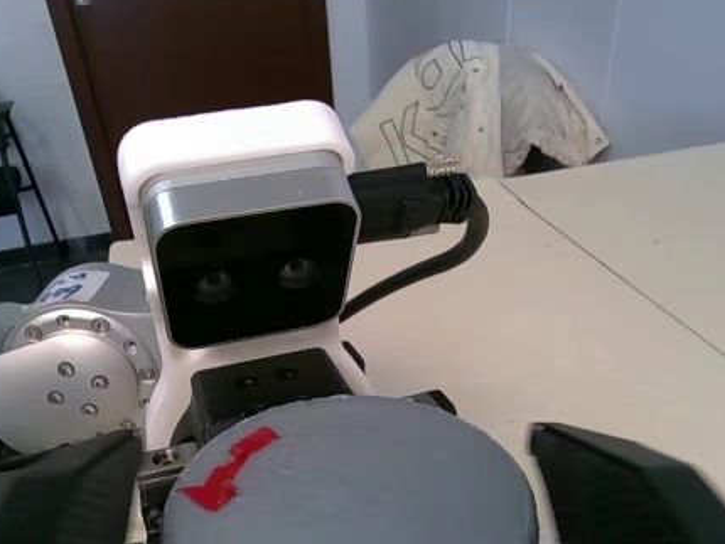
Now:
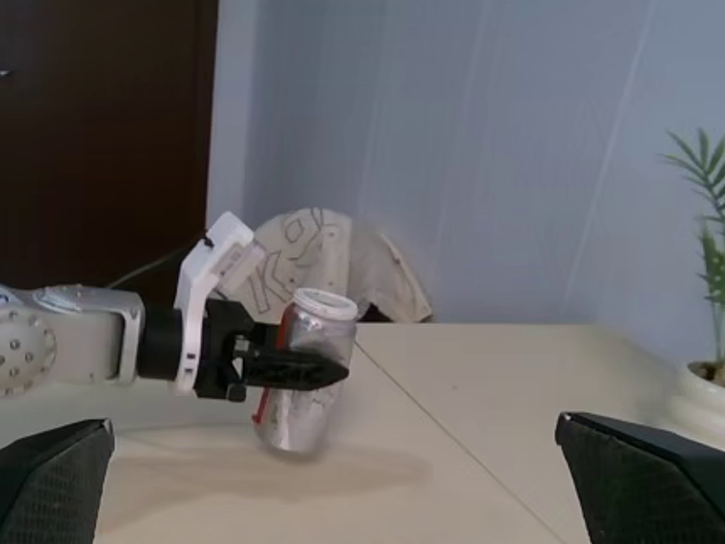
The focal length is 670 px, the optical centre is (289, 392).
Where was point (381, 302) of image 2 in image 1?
[544, 141]
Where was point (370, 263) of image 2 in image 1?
[526, 96]
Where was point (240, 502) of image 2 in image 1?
hidden
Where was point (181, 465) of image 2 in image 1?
hidden
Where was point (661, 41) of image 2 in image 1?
out of view
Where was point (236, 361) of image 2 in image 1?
moved
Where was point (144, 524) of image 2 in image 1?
hidden
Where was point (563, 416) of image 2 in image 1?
on the gripper
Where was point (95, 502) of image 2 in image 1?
on the gripper
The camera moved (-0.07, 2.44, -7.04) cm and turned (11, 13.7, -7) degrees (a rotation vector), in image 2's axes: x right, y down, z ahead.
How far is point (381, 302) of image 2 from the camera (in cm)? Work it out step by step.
Match in image 1: (544, 141)
Lens distortion: small
Without the rotation = (544, 141) rotated by (-11, -13.7, 7) degrees = (383, 310)
Shift in y = 310 - 302 = 8 px, too small to triangulate
Estimated depth ~ 130.5 cm
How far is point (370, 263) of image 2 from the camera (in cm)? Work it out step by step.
Match in image 1: (526, 96)
Lens distortion: small
Without the rotation = (526, 96) rotated by (-11, -13.7, 7) degrees = (371, 269)
Shift in y = 269 - 263 = 6 px, too small to triangulate
Estimated depth ~ 143.0 cm
